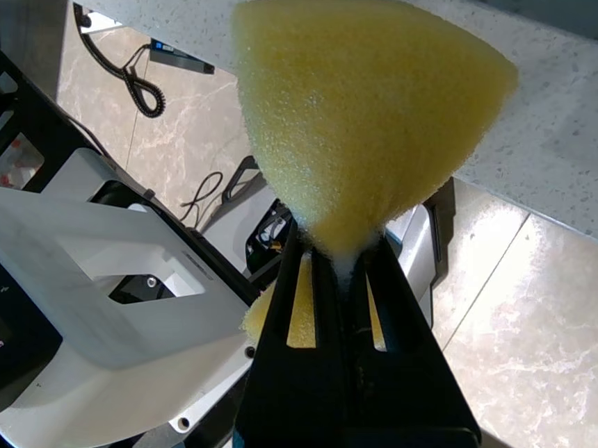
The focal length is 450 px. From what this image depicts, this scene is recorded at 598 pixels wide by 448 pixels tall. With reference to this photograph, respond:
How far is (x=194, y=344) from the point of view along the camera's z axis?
0.998 feet

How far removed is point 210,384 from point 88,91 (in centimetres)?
163.9

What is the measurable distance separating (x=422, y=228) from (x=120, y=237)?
33.58 inches

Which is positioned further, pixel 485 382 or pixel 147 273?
pixel 485 382

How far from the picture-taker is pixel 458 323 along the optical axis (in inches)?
49.67

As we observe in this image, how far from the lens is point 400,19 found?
0.303 feet

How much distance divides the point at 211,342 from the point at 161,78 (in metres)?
1.445

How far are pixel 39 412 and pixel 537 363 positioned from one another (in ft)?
4.162

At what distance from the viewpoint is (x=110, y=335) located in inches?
9.37

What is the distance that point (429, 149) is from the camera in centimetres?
10.4

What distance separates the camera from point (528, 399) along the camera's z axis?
1216 mm

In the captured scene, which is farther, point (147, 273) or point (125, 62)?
point (125, 62)

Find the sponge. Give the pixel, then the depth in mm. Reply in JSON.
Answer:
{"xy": [358, 114], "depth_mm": 95}

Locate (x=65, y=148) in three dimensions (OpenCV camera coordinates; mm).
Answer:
(-267, -87, 509)

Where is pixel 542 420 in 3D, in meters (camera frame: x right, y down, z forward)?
(0.662, 0.534, 1.209)

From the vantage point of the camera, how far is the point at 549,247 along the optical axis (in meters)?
1.123

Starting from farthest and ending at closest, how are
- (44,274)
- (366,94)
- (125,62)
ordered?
1. (125,62)
2. (44,274)
3. (366,94)

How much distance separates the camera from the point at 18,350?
196 mm
